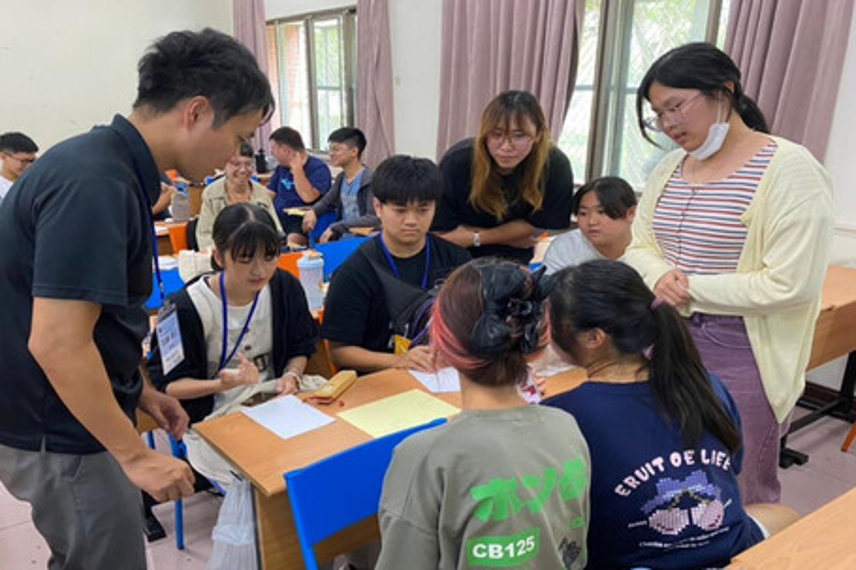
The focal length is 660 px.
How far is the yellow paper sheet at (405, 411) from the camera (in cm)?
177.5
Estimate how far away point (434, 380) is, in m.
1.975
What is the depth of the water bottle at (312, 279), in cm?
290.6
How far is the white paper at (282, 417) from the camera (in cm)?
178.4
